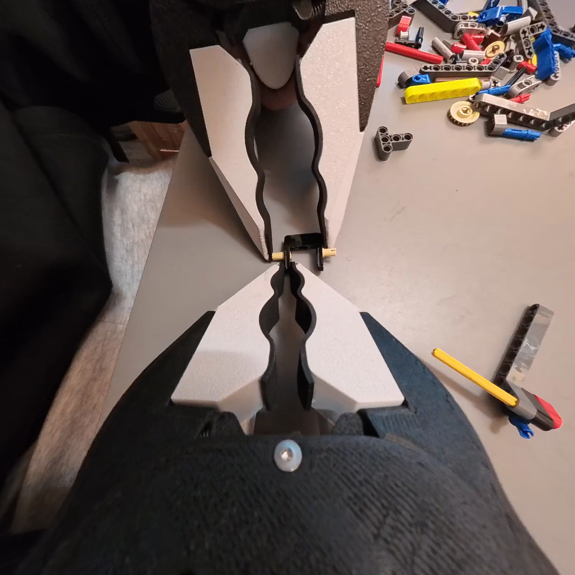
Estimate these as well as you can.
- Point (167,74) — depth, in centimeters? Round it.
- 11cm
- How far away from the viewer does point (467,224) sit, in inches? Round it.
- 6in
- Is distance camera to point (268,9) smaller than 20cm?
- Yes
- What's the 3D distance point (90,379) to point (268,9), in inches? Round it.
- 10in
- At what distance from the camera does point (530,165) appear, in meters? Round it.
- 0.17m
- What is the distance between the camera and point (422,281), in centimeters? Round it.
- 15cm
